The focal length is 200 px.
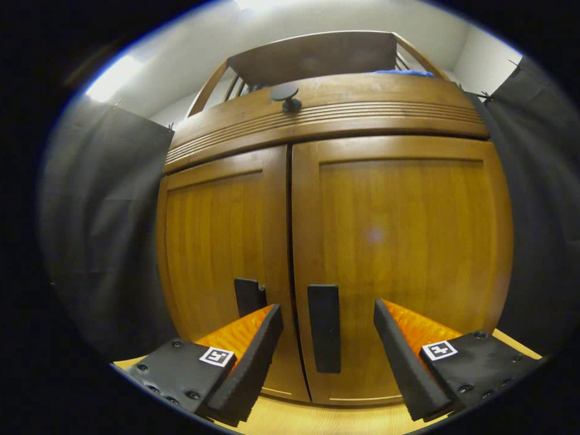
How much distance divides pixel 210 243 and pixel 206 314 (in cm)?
14.3

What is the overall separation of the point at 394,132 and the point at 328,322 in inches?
10.57

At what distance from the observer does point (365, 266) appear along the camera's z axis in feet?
0.628

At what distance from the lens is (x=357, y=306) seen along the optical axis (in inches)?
7.47

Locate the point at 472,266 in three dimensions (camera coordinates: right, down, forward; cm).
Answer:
(20.5, 6.4, 14.0)

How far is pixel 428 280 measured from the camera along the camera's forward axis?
6.40 inches

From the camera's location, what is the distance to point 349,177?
20.6 cm

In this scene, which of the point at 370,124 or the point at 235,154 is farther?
the point at 235,154

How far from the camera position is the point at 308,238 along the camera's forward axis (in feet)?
0.725

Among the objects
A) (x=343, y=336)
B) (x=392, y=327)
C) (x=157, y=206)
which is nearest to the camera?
(x=392, y=327)

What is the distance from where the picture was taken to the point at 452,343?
4.7 cm

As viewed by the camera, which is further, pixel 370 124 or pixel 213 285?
pixel 213 285

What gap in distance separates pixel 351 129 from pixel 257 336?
0.258m

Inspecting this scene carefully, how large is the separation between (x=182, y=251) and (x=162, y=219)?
0.291ft

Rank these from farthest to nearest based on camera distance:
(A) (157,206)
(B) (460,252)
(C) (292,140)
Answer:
(A) (157,206)
(C) (292,140)
(B) (460,252)

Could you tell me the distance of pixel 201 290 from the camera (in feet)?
0.907

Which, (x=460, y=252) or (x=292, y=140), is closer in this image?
(x=460, y=252)

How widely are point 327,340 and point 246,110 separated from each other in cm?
39.8

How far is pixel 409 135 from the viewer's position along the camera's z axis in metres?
0.191

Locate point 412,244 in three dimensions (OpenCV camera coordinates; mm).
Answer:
(129, 33, 174)

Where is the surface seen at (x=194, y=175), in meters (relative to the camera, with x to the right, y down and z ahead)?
(-0.164, -0.079, 0.291)

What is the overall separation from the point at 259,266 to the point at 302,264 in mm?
60

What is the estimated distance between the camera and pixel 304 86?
255 millimetres
